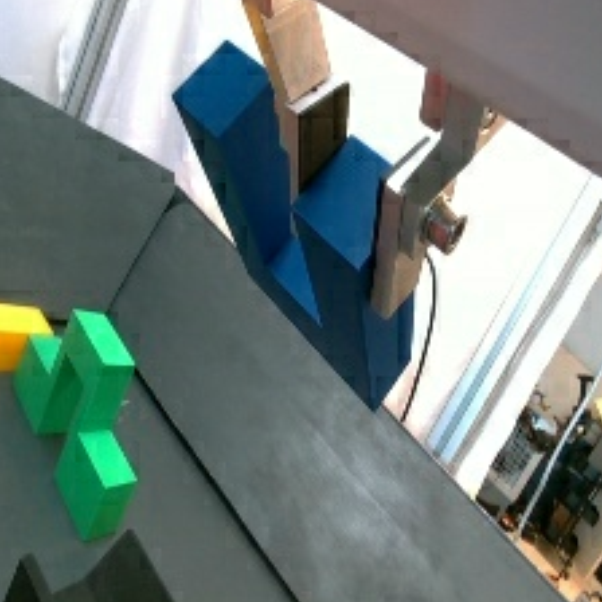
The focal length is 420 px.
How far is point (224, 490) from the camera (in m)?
0.48
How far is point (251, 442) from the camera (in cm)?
50.4
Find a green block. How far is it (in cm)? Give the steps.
Location: (95, 479)
Endpoints: (62, 496), (131, 466)
Size in the image = sqrt((131 - 62)^2 + (496 - 466)^2) = 75 px
Actual size ≈ 6.0 cm
Depth = focal length * actual size / size in the image = 420 * 6.0 / 75 = 33.6 cm
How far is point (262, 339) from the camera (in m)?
0.57
